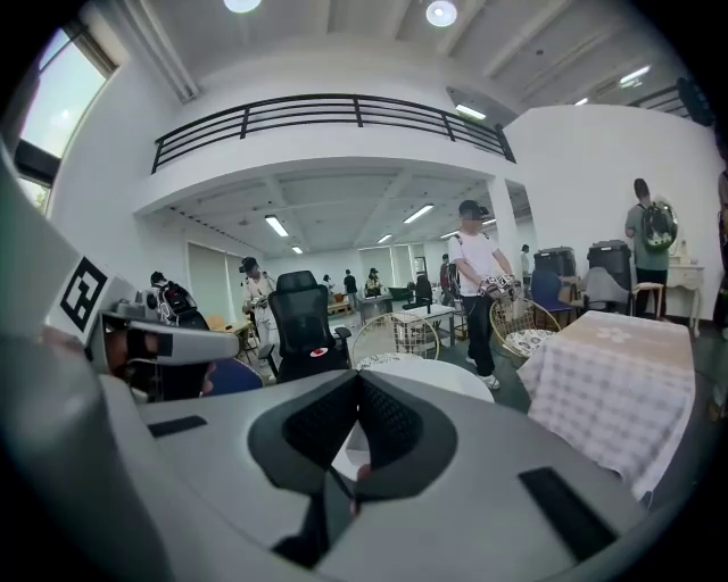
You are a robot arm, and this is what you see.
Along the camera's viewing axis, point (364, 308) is four hundred nineteen centimetres out.
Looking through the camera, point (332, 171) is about two hundred twenty-three centimetres away.
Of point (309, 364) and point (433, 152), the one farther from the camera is point (433, 152).
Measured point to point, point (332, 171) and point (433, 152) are one hundred forty-five centimetres apart.
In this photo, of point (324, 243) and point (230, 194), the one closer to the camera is point (230, 194).
